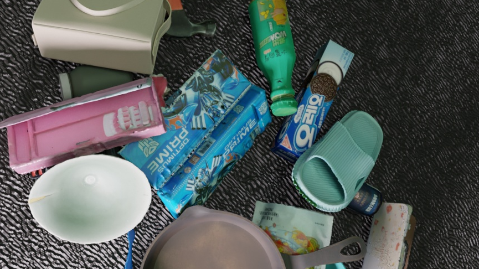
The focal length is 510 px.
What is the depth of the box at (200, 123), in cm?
80.9
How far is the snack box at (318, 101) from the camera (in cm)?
91.0
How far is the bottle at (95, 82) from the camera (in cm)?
80.2
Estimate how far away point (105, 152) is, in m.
0.79
